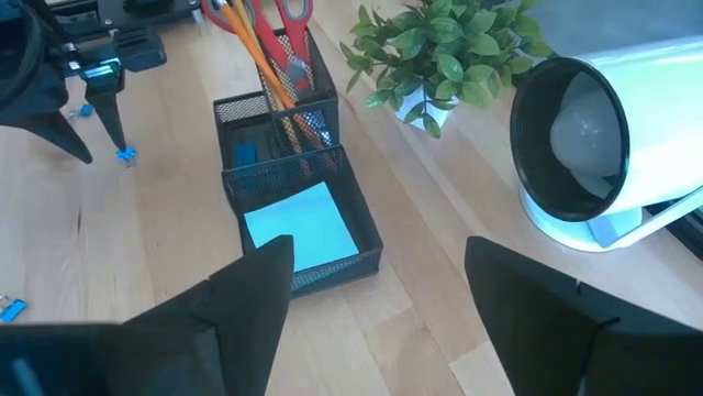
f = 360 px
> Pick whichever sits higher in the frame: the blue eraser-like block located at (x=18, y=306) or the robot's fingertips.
The robot's fingertips
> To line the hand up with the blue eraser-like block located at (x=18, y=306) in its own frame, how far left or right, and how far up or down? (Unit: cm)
Left by 27.3 cm, then down by 12.2 cm
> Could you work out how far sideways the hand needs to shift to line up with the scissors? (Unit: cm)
Left by 5.9 cm
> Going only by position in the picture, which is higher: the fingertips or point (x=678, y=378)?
The fingertips
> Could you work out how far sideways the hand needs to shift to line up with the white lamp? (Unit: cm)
Right by 15.2 cm
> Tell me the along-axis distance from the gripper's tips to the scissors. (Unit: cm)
~21.4 cm
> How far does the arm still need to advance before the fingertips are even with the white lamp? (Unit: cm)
~13.2 cm
